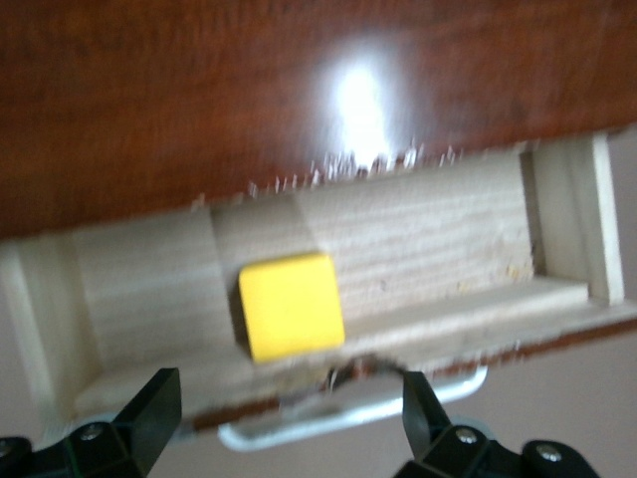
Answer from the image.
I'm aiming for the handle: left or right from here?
Right
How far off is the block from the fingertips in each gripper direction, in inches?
Left: 0.2 in; up: 0.8 in; forward: 1.6 in
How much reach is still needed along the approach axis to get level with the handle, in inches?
2.3 in
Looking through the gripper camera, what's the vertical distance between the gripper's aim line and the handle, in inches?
Down: 2.1 in
